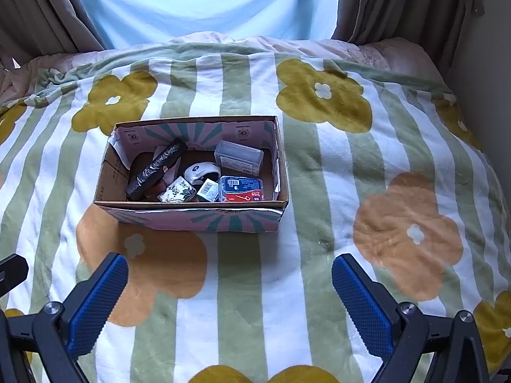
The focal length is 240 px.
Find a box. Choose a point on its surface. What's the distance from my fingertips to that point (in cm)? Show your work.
Where the fingertips would meet: at (230, 254), depth ≈ 12.9 cm
Box: at (133, 142), depth ≈ 48.4 cm
Ahead = object depth - fingertip depth = 48.4 - 12.9 = 35.5 cm
Right of the fingertips ≈ -20.2 cm
Down from the fingertips ≈ -13.1 cm
Total distance = sqrt(ahead^2 + right^2 + down^2) = sqrt(35.5^2 + (-20.2)^2 + (-13.1)^2) = 42.9 cm
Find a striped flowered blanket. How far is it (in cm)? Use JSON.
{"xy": [232, 332], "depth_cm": 33.5}
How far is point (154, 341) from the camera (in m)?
0.33
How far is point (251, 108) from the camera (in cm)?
53.5
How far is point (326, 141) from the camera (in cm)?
46.6
